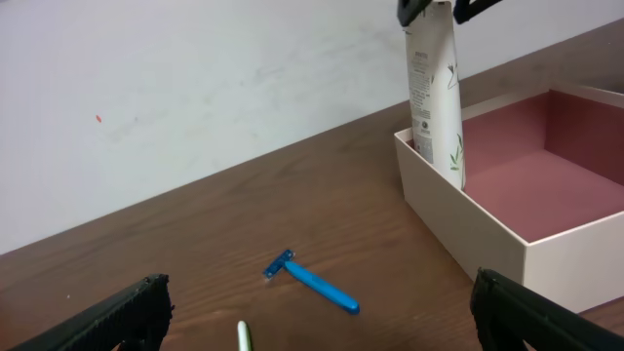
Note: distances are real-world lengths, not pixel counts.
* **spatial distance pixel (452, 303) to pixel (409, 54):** 8.9 inches
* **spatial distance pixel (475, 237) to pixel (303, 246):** 7.5 inches
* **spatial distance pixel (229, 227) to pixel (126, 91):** 11.5 inches
